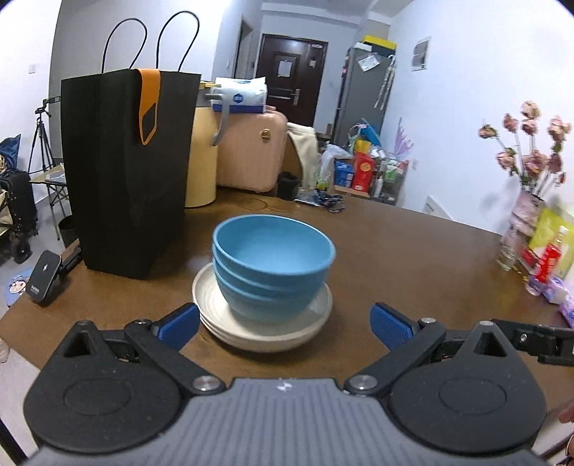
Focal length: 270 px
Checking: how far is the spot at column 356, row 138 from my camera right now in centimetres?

278.1cm

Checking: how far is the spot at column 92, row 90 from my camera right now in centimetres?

24.3cm

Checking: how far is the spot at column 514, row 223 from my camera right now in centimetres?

73.3cm

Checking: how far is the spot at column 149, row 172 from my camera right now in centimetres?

37.2cm

